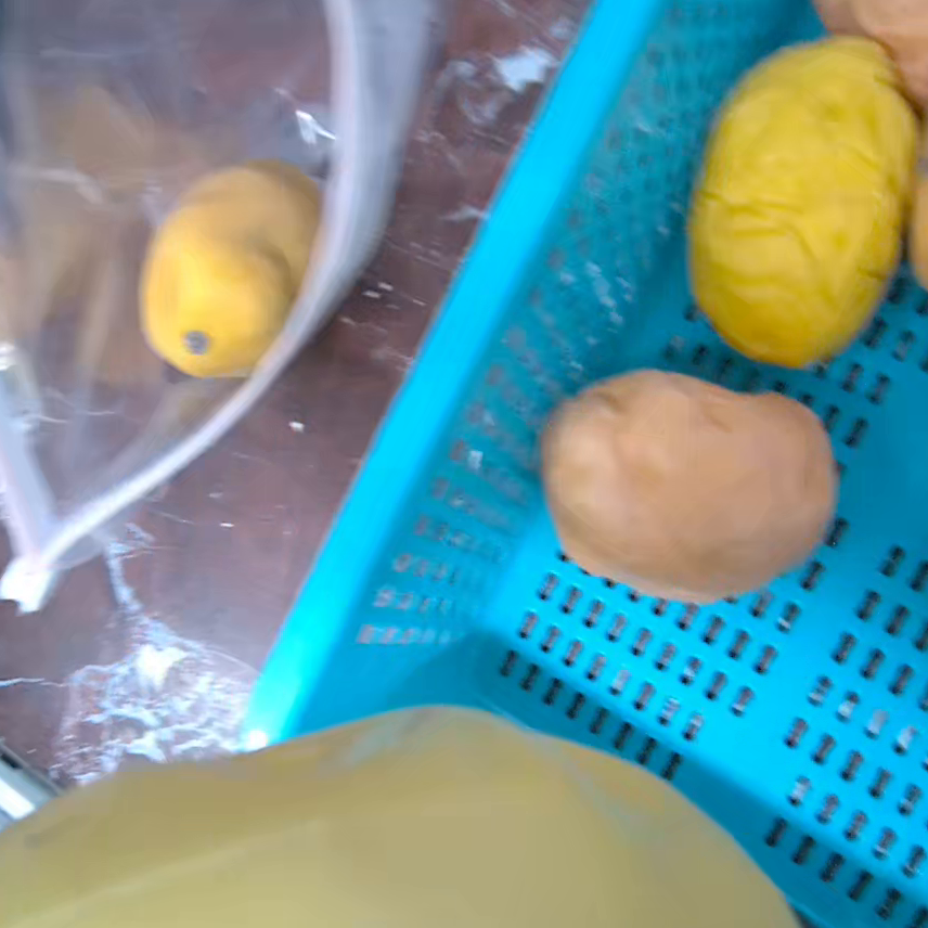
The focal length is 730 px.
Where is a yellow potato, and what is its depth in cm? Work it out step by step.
Pixel: (686, 474)
Edge pixels: (543, 459), (830, 519)
Apparent size = √((830 − 543)² + (519 − 459)²) = 293 px
Actual size ≈ 8.1 cm
Distance = focal length × actual size ÷ apparent size = 730 × 8.1 ÷ 293 = 20.2 cm
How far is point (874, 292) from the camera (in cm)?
21.2
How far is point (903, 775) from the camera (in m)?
0.232
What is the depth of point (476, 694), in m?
0.268
